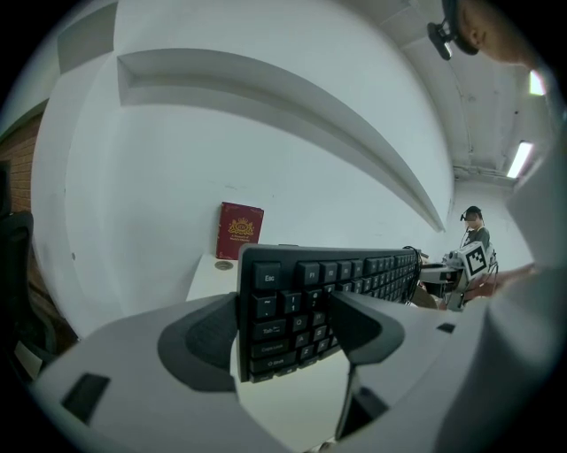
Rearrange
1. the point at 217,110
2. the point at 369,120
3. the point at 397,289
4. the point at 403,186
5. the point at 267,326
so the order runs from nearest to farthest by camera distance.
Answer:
the point at 267,326, the point at 397,289, the point at 217,110, the point at 369,120, the point at 403,186

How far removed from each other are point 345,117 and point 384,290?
0.682 metres

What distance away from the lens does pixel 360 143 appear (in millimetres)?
635

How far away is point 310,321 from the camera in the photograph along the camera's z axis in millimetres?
97

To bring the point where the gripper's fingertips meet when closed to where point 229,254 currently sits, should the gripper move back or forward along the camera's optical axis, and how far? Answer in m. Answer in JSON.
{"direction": "forward", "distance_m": 0.389}

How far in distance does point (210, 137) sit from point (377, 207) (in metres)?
1.057

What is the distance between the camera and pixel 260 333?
0.083m

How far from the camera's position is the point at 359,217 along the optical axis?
30.42 inches

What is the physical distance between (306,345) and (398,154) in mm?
969

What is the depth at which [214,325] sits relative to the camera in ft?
0.214

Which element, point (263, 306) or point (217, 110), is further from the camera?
point (217, 110)

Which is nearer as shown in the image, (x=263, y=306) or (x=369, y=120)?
(x=263, y=306)

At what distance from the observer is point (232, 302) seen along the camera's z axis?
3.39 inches

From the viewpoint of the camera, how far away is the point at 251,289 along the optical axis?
91mm

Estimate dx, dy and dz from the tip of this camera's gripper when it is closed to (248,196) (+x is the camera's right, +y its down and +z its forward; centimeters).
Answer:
(-13.9, -17.2, 40.9)

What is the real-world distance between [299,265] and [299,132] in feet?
2.030

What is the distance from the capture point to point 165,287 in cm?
45.6

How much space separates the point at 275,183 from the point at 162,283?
26.42 inches

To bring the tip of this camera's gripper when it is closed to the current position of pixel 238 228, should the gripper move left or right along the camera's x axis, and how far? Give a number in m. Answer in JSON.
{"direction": "left", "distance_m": 0.169}

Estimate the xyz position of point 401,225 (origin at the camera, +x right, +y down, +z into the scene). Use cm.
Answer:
(117.4, -1.3, 104.6)

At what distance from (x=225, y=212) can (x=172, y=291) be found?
0.452m

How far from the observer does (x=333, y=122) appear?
533mm

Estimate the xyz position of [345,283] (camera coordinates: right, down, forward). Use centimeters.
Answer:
(5.6, 5.1, 10.6)

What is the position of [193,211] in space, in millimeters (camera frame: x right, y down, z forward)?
(-333, -56, 454)

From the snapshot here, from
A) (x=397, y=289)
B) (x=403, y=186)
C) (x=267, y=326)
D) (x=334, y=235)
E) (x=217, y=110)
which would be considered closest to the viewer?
(x=267, y=326)

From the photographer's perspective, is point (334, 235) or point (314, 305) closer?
point (314, 305)

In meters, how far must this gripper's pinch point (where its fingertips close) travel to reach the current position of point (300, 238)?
0.547
